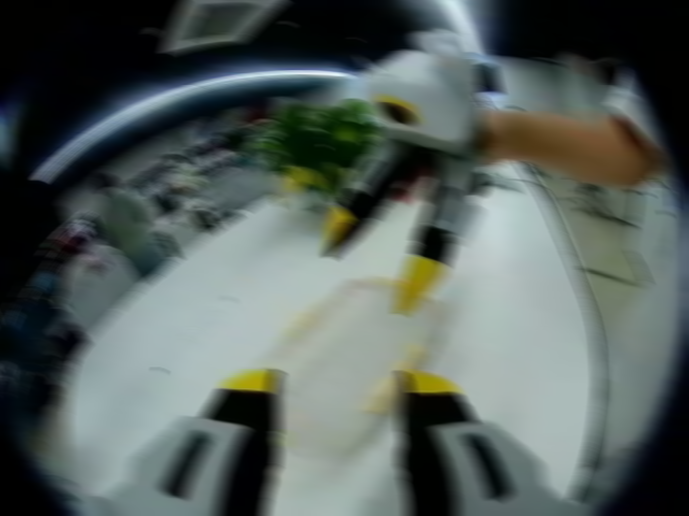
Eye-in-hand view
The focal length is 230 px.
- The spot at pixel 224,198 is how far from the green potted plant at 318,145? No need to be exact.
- 252 centimeters.
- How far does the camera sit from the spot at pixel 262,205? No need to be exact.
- 102 centimeters.
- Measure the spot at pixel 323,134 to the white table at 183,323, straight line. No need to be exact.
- 51 centimeters.
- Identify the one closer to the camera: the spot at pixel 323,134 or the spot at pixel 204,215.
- The spot at pixel 323,134.
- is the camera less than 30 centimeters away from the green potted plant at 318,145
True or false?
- False.
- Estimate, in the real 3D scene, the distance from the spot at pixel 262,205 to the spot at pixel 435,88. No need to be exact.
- 104 centimeters.
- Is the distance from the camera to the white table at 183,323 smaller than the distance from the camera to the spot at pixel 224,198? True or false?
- True.
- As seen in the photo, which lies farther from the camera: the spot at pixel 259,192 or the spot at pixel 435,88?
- The spot at pixel 259,192.
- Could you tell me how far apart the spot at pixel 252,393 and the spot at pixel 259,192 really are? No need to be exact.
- 286 centimeters.
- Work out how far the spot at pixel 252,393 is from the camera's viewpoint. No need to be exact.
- 8 centimeters.
